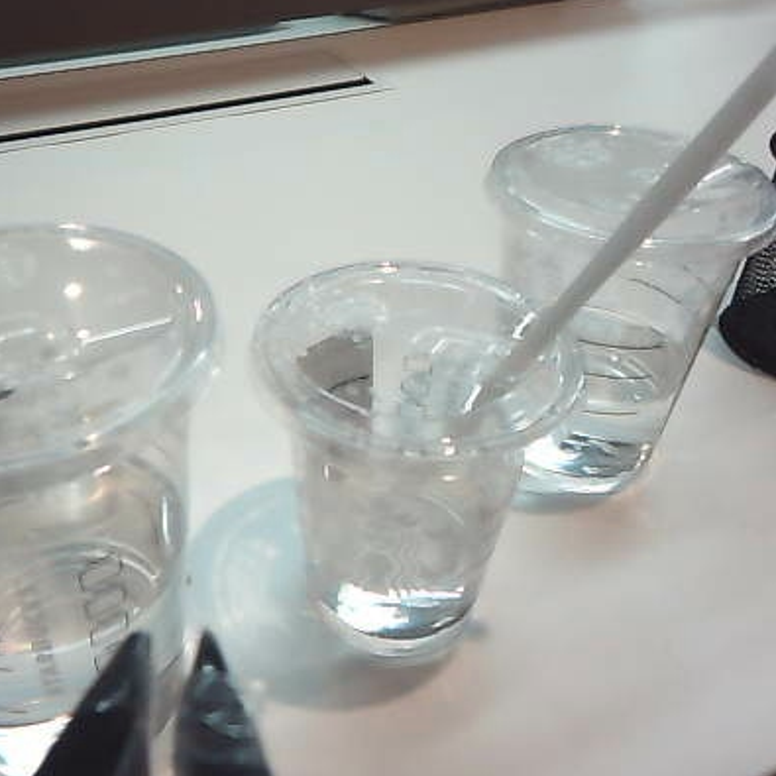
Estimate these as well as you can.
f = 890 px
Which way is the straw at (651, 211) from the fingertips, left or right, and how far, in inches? right by 4.0 inches
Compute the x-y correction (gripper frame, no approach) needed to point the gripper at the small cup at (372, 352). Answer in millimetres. right by 41 millimetres, down by 58 millimetres
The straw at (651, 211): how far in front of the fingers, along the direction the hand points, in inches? 5.3 inches
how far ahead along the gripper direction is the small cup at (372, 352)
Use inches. 6.2 inches
